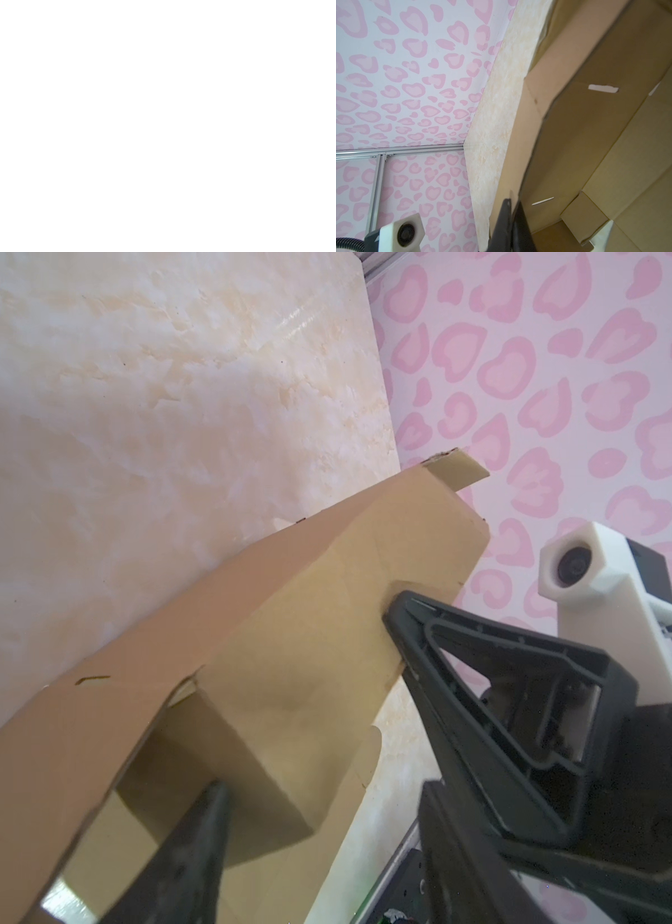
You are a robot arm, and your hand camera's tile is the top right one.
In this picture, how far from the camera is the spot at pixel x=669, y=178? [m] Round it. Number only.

0.14

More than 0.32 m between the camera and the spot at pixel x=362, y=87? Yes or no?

Yes.

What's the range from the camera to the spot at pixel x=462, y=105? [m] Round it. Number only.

0.67

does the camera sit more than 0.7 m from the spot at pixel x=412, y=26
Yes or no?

No.

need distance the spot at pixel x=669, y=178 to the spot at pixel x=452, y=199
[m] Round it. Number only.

0.84

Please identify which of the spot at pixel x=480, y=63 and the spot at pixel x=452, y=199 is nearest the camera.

spot at pixel x=480, y=63

